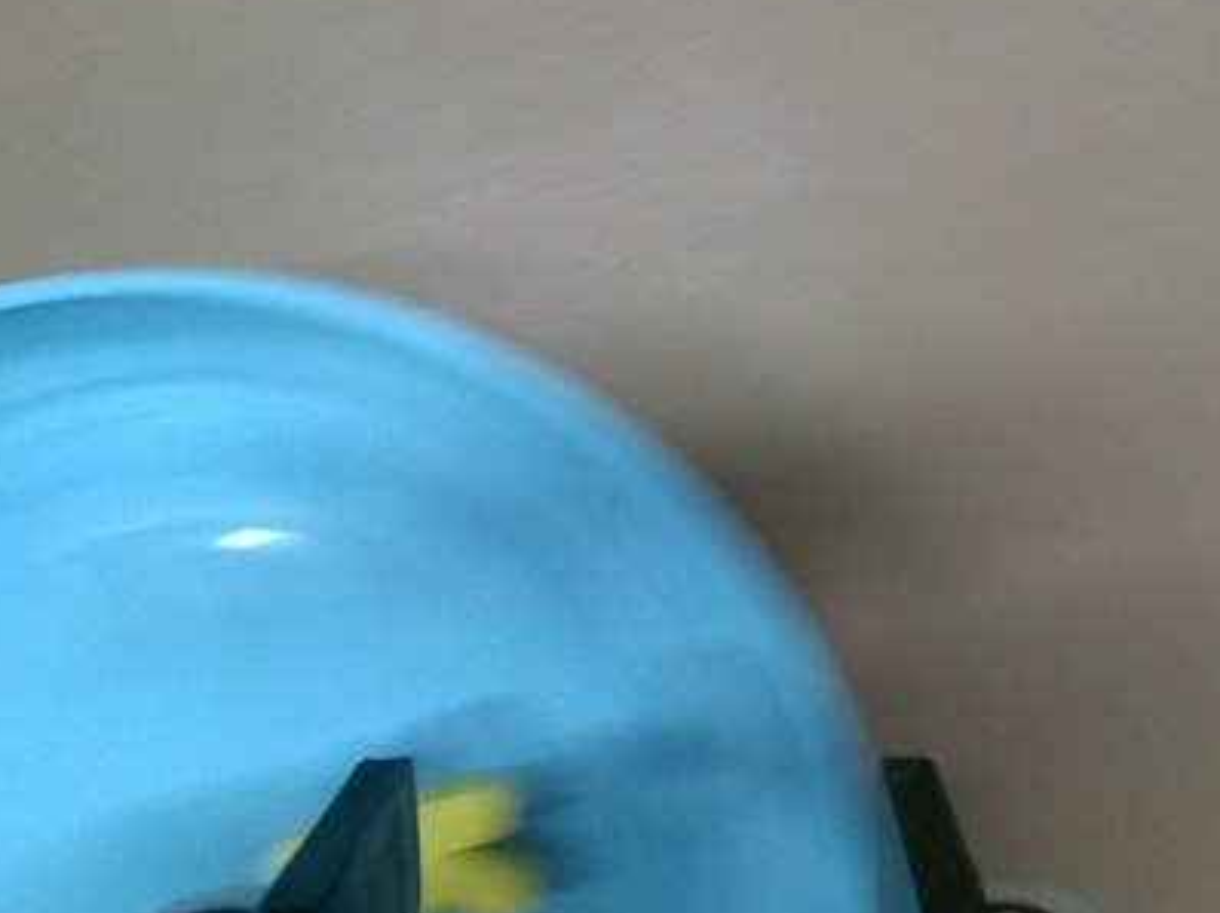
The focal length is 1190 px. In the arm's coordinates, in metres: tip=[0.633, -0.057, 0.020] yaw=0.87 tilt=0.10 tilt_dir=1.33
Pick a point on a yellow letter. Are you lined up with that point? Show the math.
Yellow letter: at (461, 859)
Spot straight below the gripper: (643, 762)
Error right in the image ≈ -0.029 m
Error up in the image ≈ -0.014 m
Image right, in the arm's axes = (cos(yaw), sin(yaw)) = (cos(0.87), sin(0.87)) = (0.645, 0.764)
Image up, in the arm's axes = (-sin(yaw), cos(yaw)) = (-0.764, 0.645)
Move = error right · image right + error up · image up = -0.029 · (0.645, 0.764) + (-0.014) · (-0.764, 0.645) = (-0.008, -0.031) m
New position = tip + move = (0.633, -0.057) + (-0.008, -0.031) = (0.625, -0.088) m
Distance to move = √((-0.008)² + (-0.031)²) = 0.032 m
Lined up (within 0.02 m)? 0.032 ≥ 0.02, so no
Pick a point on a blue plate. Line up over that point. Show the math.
Blue plate: at (99, 626)
Spot straight below the gripper: (643, 762)
Error right in the image ≈ -0.082 m
Error up in the image ≈ 0.024 m
Image right, in the arm's axes = (cos(yaw), sin(yaw)) = (cos(0.87), sin(0.87)) = (0.645, 0.764)
Image up, in the arm's axes = (-sin(yaw), cos(yaw)) = (-0.764, 0.645)
Move = error right · image right + error up · image up = -0.082 · (0.645, 0.764) + 0.024 · (-0.764, 0.645) = (-0.071, -0.047) m
New position = tip + move = (0.633, -0.057) + (-0.071, -0.047) = (0.562, -0.104) m
Distance to move = √((-0.071)² + (-0.047)²) = 0.085 m
Lined up to begin with (within 0.02 m)? 0.085 ≥ 0.02, so no
